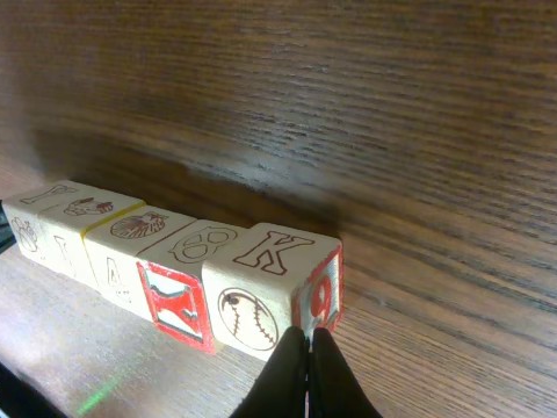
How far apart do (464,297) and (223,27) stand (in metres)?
0.101

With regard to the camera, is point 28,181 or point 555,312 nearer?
point 555,312

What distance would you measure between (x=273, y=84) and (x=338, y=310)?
7.2 cm

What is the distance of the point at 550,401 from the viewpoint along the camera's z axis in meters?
0.094

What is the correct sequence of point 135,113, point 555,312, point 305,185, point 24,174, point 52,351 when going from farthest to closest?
point 52,351
point 24,174
point 135,113
point 305,185
point 555,312

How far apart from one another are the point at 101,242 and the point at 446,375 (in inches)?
4.76

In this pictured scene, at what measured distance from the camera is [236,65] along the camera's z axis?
0.111 metres

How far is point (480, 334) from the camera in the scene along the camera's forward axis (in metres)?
0.098

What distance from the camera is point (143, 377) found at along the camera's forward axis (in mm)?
243

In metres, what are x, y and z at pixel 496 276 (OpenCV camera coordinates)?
(0.054, 0.017, 0.090)

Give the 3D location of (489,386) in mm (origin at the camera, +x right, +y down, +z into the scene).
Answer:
(60, 51, 103)

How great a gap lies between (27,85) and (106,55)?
67 mm

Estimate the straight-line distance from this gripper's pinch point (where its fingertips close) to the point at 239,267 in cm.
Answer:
2.6

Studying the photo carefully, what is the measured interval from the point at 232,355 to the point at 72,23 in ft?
0.494

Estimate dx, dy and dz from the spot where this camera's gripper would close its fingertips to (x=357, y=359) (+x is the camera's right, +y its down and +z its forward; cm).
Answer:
(2.1, 1.7, 3.4)

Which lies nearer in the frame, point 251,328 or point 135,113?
point 251,328

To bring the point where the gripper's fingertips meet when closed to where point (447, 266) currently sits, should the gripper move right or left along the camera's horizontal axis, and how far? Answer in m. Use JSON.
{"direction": "right", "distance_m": 0.038}

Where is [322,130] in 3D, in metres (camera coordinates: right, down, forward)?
(0.012, -0.021, 0.103)

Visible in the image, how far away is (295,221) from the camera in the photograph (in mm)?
121

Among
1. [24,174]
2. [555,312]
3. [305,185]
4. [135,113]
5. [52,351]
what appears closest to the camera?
[555,312]

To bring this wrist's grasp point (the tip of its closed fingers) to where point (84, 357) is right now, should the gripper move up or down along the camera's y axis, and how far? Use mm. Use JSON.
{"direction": "down", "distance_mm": 76}

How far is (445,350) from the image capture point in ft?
0.351

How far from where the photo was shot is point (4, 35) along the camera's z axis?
17.6cm

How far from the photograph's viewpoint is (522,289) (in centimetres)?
8.8

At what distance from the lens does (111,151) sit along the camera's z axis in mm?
164

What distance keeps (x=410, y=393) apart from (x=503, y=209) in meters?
0.072

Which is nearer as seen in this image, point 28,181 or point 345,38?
point 345,38
